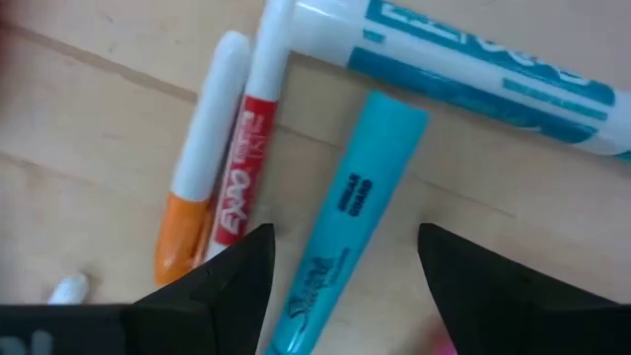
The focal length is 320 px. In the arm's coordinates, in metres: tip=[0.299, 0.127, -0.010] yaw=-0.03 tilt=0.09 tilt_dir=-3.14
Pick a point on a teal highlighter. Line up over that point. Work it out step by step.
Teal highlighter: pixel (339, 235)
Where the gripper would land: (347, 233)
Error right in the picture ≈ -0.002 m
Error up in the picture ≈ 0.008 m
Picture right, in the arm's axes = (cos(yaw), sin(yaw)) = (cos(-0.03), sin(-0.03)) = (1.000, -0.030)
Picture up, in the arm's axes = (-sin(yaw), cos(yaw)) = (0.030, 1.000)
Move = error right × picture right + error up × picture up = -0.002 × (1.000, -0.030) + 0.008 × (0.030, 1.000) = (-0.002, 0.008) m
Target = tip + move = (0.299, 0.127) + (-0.002, 0.008) = (0.297, 0.135) m
Length of the move = √((-0.002)² + 0.008²) = 0.008 m
Lined up before the move (within 0.02 m)? 0.008 < 0.02, so yes
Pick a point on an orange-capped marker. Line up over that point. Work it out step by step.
Orange-capped marker: pixel (197, 169)
Where the gripper would land: (347, 233)
Error right in the picture ≈ -0.046 m
Error up in the picture ≈ 0.024 m
Picture right, in the arm's axes = (cos(yaw), sin(yaw)) = (cos(-0.03), sin(-0.03)) = (1.000, -0.030)
Picture up, in the arm's axes = (-sin(yaw), cos(yaw)) = (0.030, 1.000)
Move = error right × picture right + error up × picture up = -0.046 × (1.000, -0.030) + 0.024 × (0.030, 1.000) = (-0.045, 0.025) m
Target = tip + move = (0.299, 0.127) + (-0.045, 0.025) = (0.254, 0.152) m
Length of the move = √((-0.045)² + 0.025²) = 0.051 m
Lined up before the move (within 0.02 m)? 0.051 ≥ 0.02, so no
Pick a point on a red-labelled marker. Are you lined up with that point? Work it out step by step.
Red-labelled marker: pixel (246, 148)
Where the gripper would land: (347, 233)
Error right in the picture ≈ -0.030 m
Error up in the picture ≈ 0.030 m
Picture right, in the arm's axes = (cos(yaw), sin(yaw)) = (cos(-0.03), sin(-0.03)) = (1.000, -0.030)
Picture up, in the arm's axes = (-sin(yaw), cos(yaw)) = (0.030, 1.000)
Move = error right × picture right + error up × picture up = -0.030 × (1.000, -0.030) + 0.030 × (0.030, 1.000) = (-0.029, 0.031) m
Target = tip + move = (0.299, 0.127) + (-0.029, 0.031) = (0.270, 0.158) m
Length of the move = √((-0.029)² + 0.031²) = 0.042 m
Lined up (within 0.02 m)? 0.042 ≥ 0.02, so no
